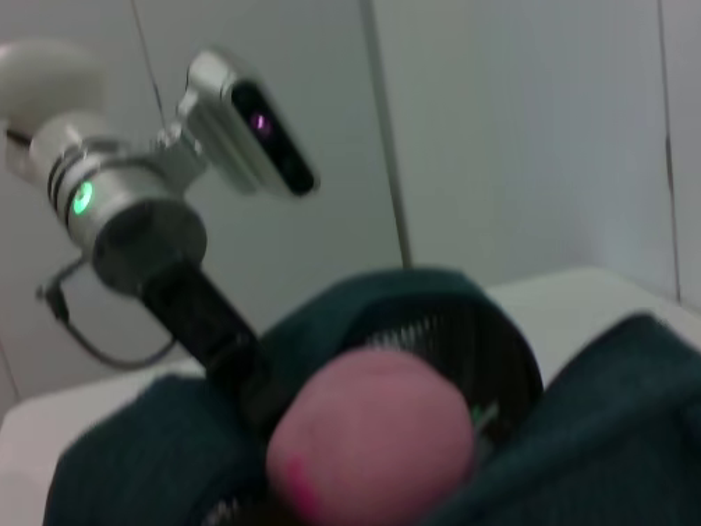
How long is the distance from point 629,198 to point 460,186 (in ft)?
1.239

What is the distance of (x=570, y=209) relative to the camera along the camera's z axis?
86.0cm

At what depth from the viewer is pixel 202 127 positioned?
1.457ft

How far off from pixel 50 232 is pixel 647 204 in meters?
1.023

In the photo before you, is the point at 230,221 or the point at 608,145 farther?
the point at 230,221

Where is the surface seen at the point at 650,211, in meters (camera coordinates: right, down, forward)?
(0.262, -0.045, 0.731)

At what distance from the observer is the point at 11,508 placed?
619 mm

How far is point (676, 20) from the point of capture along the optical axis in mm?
618

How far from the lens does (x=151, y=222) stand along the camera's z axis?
40.0 centimetres

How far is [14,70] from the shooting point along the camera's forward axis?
477mm

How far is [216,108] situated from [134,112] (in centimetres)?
94.3

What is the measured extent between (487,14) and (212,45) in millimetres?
538

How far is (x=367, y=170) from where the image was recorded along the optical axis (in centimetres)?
138.0

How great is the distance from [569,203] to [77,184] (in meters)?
0.568

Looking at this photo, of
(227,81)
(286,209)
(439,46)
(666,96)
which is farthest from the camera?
(286,209)

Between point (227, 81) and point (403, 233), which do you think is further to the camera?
point (403, 233)

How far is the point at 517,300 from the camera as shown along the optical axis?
2.680 feet

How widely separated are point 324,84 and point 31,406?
2.396 ft

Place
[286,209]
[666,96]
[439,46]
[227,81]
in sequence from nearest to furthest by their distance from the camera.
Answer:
[227,81]
[666,96]
[439,46]
[286,209]

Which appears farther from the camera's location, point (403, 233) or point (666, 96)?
point (403, 233)

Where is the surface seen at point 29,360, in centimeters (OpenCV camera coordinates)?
(-55.5, 16.9, 149.8)

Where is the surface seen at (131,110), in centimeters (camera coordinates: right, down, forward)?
(-33.9, -23.6, 132.1)

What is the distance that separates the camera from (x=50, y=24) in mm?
1266
